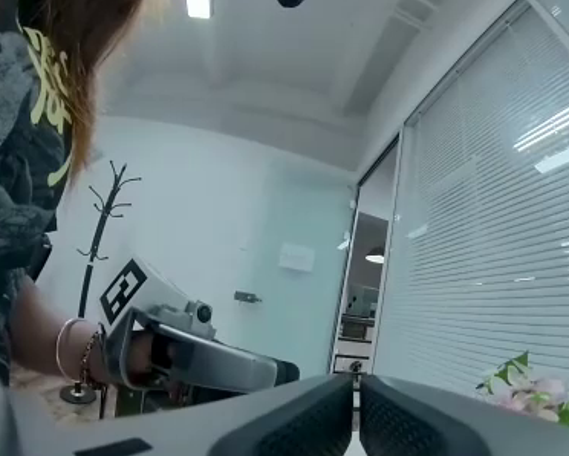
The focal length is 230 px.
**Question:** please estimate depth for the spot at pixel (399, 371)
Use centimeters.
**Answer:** approx. 77.3 centimeters

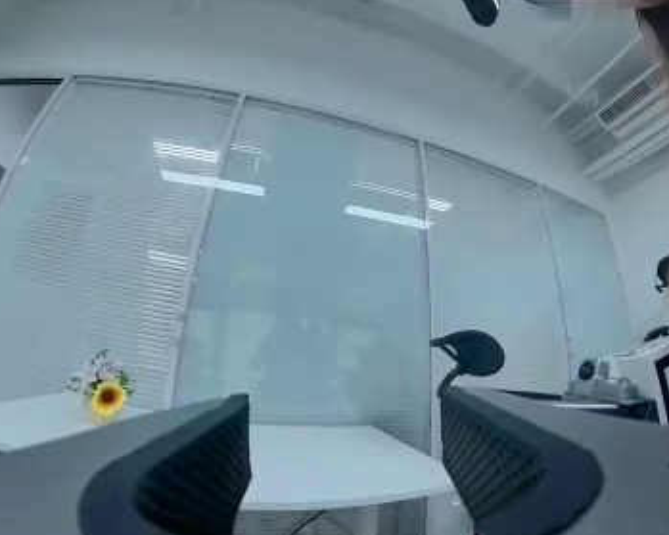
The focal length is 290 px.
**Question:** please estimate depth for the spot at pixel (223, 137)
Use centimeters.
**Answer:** approx. 126.3 centimeters

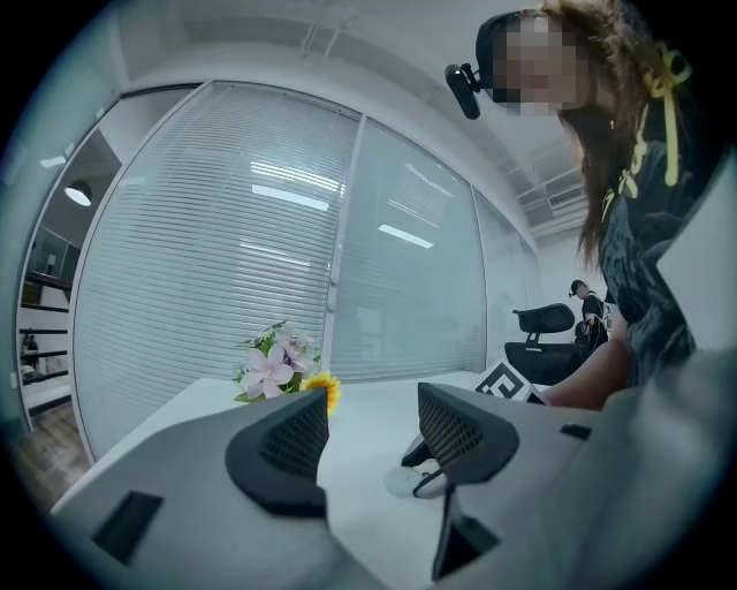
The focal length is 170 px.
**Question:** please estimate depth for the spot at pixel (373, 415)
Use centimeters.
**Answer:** approx. 41.4 centimeters

